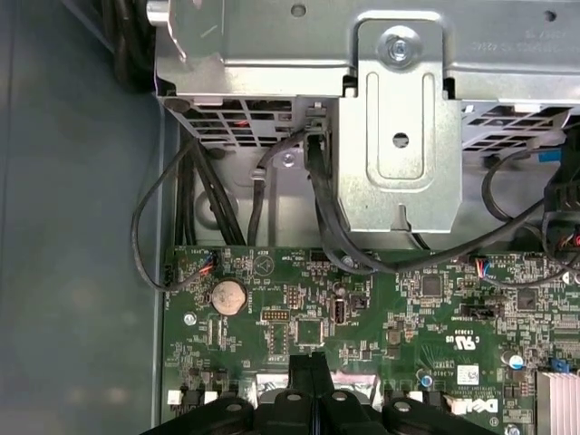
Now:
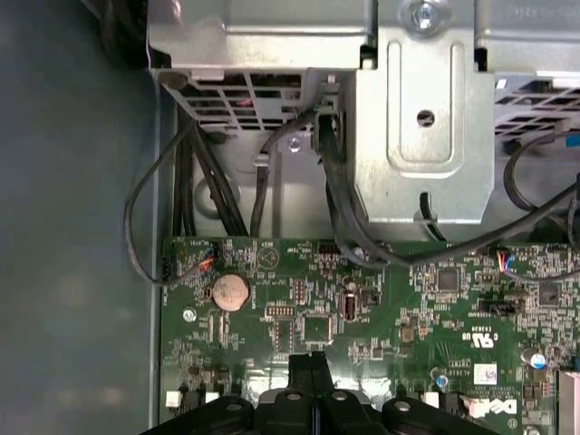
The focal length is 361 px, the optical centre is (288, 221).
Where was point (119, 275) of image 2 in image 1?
[126, 280]
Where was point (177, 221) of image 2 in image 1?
[179, 231]
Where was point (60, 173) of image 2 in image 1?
[77, 189]
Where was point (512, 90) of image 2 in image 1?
[481, 113]
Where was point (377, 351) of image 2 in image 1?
[366, 353]
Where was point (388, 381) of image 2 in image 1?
[376, 382]
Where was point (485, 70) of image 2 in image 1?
[453, 97]
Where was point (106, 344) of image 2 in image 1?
[114, 344]
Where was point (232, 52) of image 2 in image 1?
[229, 81]
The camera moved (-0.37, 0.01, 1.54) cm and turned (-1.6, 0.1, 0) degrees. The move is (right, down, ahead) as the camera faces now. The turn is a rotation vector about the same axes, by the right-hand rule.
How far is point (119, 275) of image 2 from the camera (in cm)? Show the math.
Same point in image 1: (126, 280)
Lens distortion: small
With the camera's turn undone = (126, 280) rotated by (1.6, -0.1, 0) degrees = (126, 270)
Shift in x = 126 − 119 = 7 px, too small to triangulate
Depth ≈ 15.8 cm
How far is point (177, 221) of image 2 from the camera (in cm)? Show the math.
Same point in image 1: (179, 231)
Lens distortion: small
With the camera's turn undone = (179, 231) rotated by (1.6, -0.1, 0) degrees = (178, 221)
Shift in x = 178 − 177 = 1 px, too small to triangulate
Depth ≈ 21.5 cm
